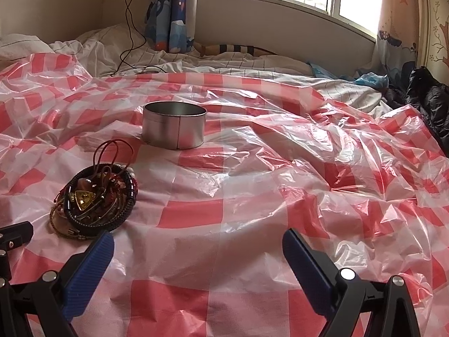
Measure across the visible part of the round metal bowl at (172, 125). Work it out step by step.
True size ≈ 8.8 cm
Opposite edges: (143, 123), (203, 128)
Size in pixels = sqrt((203 - 143)^2 + (128 - 123)^2) = 60 px
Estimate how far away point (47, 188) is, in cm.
19.9
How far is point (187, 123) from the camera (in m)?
0.276
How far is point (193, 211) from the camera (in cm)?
19.7
